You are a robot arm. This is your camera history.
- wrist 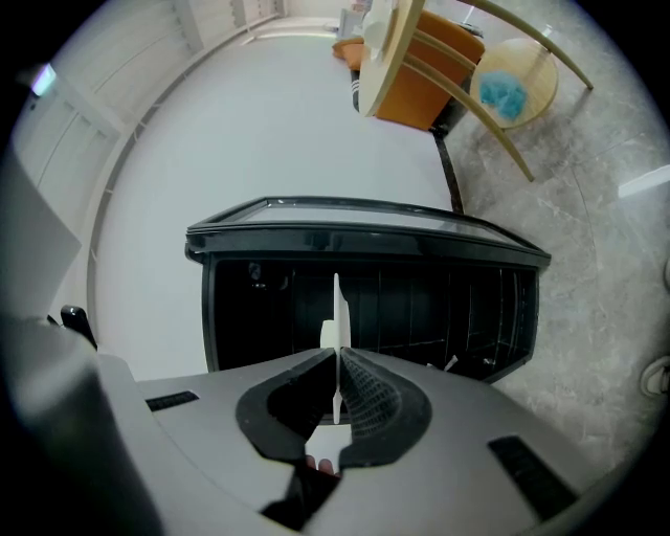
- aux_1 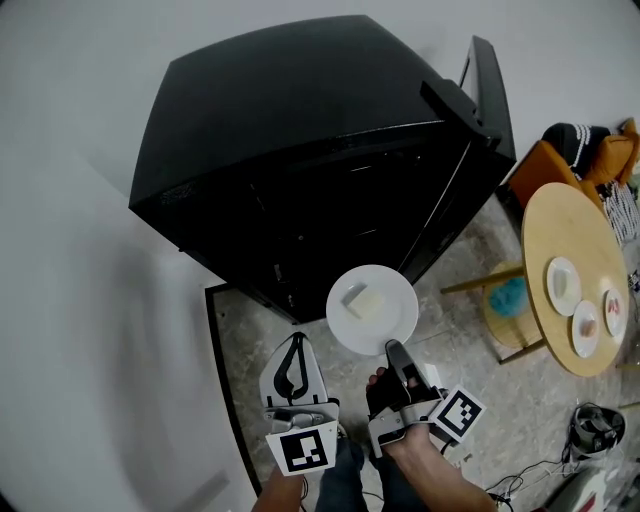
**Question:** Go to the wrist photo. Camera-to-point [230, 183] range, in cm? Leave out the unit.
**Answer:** 66.4

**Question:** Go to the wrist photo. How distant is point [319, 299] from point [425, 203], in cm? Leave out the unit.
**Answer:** 73.5

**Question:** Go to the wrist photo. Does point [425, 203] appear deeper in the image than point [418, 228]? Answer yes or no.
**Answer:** Yes.

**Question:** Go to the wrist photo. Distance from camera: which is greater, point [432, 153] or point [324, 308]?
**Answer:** point [432, 153]

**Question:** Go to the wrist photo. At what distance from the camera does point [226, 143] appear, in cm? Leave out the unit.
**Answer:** 67.9

